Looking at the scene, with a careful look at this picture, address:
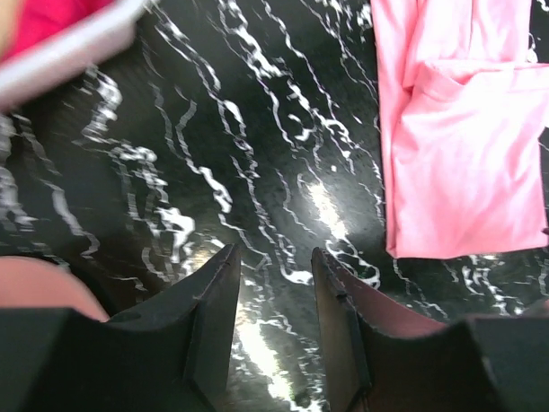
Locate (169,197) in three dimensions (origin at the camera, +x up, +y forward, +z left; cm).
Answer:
(0.9, 36.1, 10.8)

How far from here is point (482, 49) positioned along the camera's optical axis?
37.5cm

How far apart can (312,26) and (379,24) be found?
7.3 cm

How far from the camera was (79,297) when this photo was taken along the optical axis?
326mm

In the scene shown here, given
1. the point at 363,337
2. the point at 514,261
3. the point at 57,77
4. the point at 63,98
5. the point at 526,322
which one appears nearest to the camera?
the point at 526,322

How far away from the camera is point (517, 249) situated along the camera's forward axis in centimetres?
39.8

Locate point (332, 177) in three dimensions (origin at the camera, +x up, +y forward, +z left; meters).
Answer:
(0.031, 0.377, -0.062)

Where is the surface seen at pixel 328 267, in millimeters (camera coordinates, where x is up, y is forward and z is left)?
(-21, 117, -18)

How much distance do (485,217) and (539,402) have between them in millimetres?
401

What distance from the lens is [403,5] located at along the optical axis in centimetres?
37.2

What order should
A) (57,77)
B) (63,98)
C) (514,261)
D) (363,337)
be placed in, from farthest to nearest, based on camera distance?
(514,261), (63,98), (57,77), (363,337)

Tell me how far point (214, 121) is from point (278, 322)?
0.731ft

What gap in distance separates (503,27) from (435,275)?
0.916 ft

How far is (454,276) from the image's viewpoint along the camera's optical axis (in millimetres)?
391

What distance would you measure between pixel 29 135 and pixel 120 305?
19.2cm

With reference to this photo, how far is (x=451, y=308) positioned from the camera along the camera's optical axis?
39.2 cm

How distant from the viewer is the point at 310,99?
14.72 inches

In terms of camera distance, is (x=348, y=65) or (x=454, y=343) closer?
(x=454, y=343)

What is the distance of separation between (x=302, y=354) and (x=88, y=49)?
0.357 metres

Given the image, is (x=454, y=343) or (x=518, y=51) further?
(x=518, y=51)

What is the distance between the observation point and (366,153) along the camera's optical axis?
0.380m

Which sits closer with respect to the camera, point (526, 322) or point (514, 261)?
point (526, 322)

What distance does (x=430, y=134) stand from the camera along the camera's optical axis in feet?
1.203
